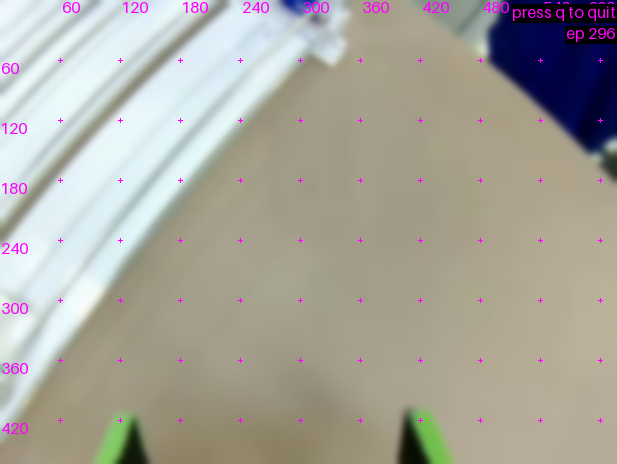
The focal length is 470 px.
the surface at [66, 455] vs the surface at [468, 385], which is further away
The surface at [468, 385]
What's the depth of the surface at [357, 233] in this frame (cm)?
About 28.0 centimetres
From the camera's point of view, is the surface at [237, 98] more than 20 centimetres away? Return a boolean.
True
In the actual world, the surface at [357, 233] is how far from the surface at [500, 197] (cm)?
About 11.2 centimetres
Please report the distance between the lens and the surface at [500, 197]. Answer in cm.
About 31.1 centimetres
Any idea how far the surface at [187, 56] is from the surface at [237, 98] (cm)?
About 4.6 centimetres
